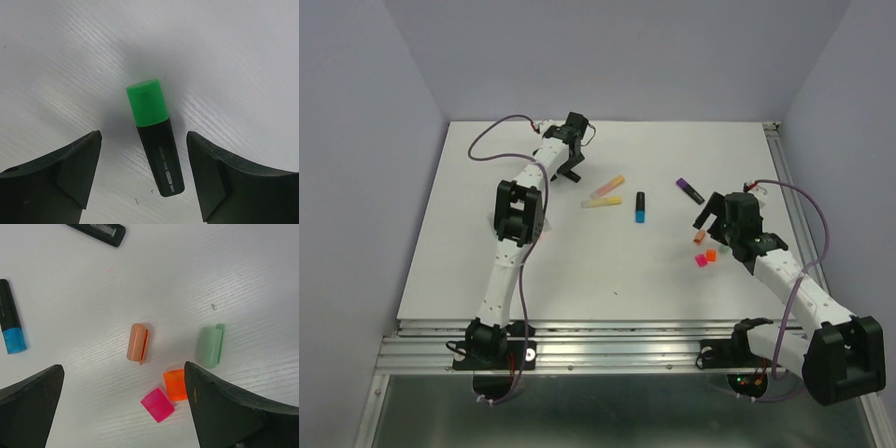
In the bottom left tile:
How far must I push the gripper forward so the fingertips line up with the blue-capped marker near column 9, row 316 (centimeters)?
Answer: Around 12.8 centimeters to go.
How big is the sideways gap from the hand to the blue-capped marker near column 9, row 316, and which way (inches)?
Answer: About 6.3 inches to the left, I think.
